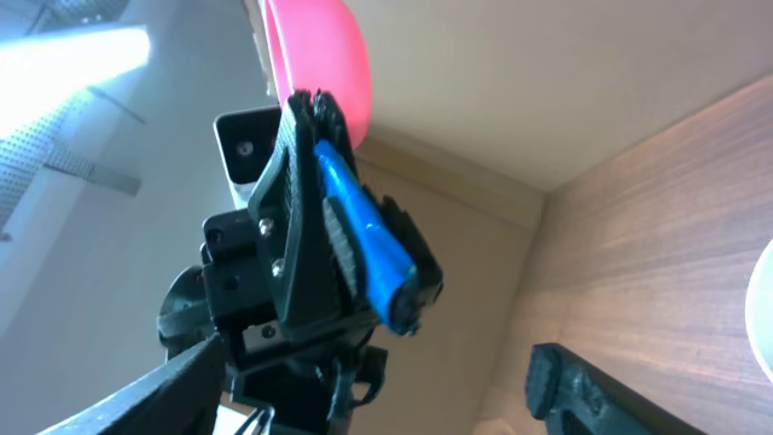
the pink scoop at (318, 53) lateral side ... Left.
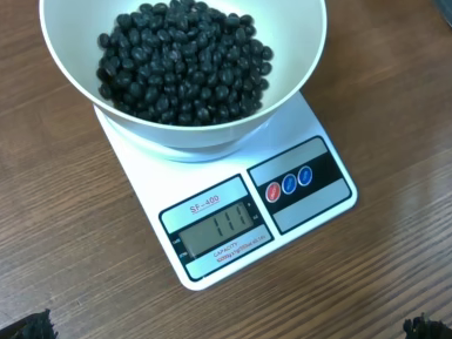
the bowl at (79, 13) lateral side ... Left.
